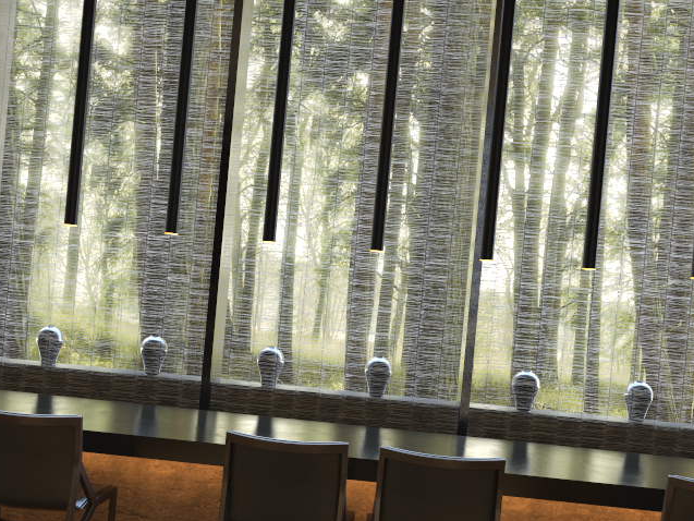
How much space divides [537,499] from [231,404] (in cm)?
206

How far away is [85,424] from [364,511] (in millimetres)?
1297

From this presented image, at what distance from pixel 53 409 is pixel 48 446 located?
1002mm

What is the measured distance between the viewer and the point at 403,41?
18698 mm

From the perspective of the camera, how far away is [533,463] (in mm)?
4247

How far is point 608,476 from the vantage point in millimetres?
4078

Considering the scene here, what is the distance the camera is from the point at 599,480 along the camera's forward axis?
13.0 ft

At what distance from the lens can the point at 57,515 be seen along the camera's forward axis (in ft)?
14.3

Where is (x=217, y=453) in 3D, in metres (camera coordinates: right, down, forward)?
(-0.54, 0.81, 4.00)

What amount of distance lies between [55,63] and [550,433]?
15979mm

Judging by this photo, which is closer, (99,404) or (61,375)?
(99,404)

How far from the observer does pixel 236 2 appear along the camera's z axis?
5.64 m

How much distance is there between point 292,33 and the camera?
4430 millimetres

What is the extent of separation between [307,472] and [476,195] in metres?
2.63

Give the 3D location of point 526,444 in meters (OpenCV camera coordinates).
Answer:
(0.91, 0.93, 4.87)

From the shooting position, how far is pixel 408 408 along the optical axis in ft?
18.2

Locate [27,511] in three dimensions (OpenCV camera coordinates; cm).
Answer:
(-147, 116, 437)

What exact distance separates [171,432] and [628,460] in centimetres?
217

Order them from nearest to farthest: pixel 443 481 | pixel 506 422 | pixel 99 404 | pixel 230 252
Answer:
pixel 443 481
pixel 99 404
pixel 506 422
pixel 230 252

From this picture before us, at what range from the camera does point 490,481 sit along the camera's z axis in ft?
11.5

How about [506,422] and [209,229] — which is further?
[209,229]

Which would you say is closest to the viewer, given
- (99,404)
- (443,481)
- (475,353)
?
(443,481)

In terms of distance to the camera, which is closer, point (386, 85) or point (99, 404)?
point (386, 85)
